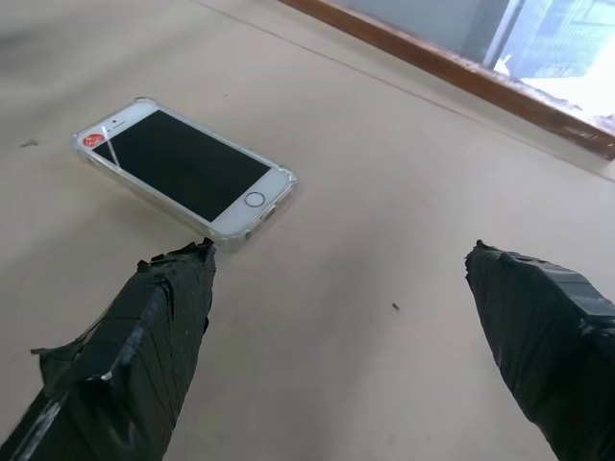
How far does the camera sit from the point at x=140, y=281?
Roughly 71 millimetres
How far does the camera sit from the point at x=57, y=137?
Roughly 229 millimetres
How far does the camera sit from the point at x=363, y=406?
Roughly 143 millimetres
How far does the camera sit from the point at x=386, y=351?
Roughly 157 millimetres
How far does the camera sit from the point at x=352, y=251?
Roughly 189 millimetres
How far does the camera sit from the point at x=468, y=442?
Roughly 133 millimetres
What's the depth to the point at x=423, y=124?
Roughly 259 millimetres
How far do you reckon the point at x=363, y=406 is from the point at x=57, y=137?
Roughly 229 millimetres
